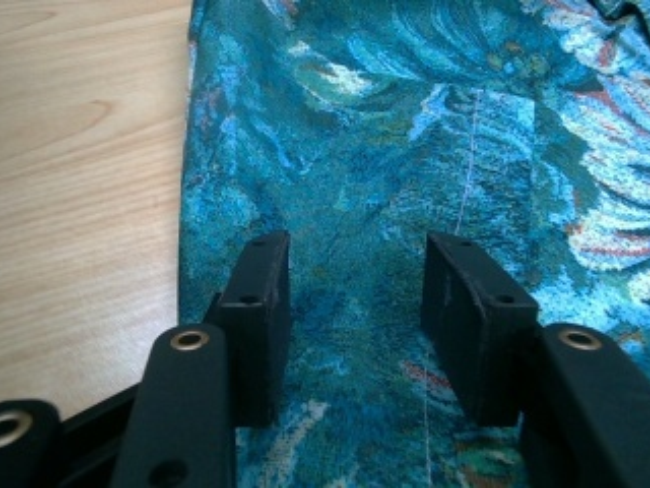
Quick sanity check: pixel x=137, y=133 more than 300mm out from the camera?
No.
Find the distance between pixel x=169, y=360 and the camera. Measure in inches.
2.4in.
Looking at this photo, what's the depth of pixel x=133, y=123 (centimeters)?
14.3cm.
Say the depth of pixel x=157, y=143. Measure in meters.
0.139m.
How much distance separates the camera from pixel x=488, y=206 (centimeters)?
10.6cm.
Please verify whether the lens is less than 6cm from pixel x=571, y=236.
No.
